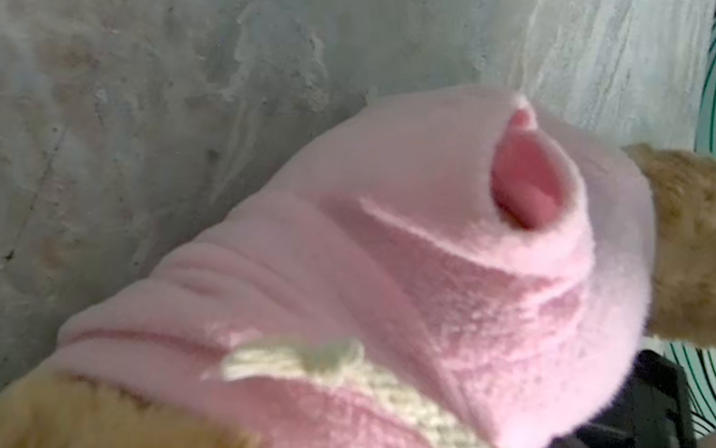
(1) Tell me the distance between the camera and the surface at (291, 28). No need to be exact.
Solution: 199 millimeters.
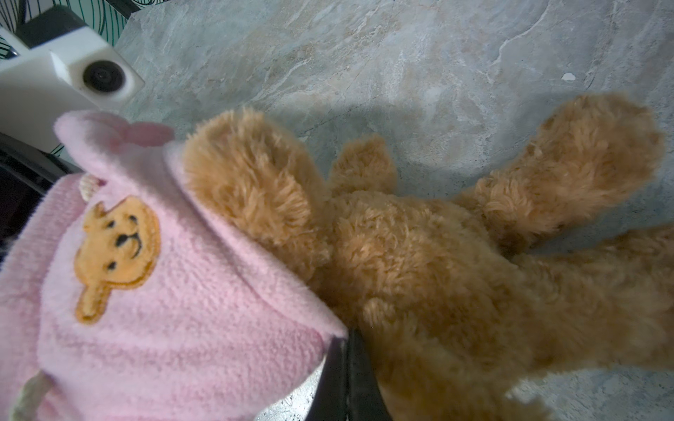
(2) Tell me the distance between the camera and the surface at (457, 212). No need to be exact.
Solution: 138 millimeters.
